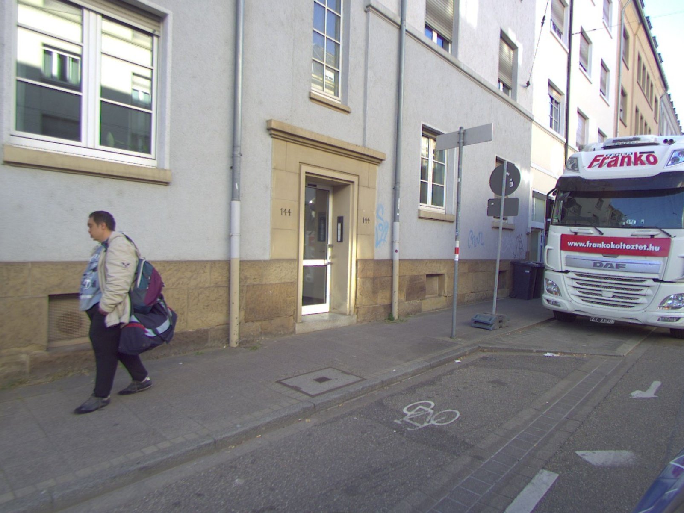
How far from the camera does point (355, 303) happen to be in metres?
7.41

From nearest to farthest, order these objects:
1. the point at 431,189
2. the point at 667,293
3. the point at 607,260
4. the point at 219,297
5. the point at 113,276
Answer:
the point at 113,276 < the point at 219,297 < the point at 667,293 < the point at 607,260 < the point at 431,189

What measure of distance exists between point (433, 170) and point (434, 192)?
78cm

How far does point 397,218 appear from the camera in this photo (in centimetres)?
806

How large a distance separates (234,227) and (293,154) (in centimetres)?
153

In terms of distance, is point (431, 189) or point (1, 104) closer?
point (1, 104)

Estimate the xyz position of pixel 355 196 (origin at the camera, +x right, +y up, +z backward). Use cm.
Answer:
(23, 101, -730)

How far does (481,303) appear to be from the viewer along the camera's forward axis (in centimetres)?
1057

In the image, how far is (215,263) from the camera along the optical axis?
5.37 meters

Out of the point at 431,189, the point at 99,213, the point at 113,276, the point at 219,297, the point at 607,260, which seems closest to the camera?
the point at 113,276

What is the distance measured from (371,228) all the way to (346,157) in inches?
52.4

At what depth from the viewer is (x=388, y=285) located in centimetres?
806

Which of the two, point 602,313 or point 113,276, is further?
point 602,313

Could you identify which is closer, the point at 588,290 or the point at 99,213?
the point at 99,213

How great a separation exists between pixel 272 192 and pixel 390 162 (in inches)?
114

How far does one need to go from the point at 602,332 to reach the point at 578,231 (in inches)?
73.6

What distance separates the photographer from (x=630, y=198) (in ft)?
25.2

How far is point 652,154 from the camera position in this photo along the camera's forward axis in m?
7.49

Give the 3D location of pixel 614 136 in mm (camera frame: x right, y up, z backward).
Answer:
(5266, 2228, -8175)

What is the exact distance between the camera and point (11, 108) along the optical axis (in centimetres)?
423

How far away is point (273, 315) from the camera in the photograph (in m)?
6.06

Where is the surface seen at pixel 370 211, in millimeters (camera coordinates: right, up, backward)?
(507, 769, -7604)

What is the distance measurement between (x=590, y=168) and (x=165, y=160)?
755cm
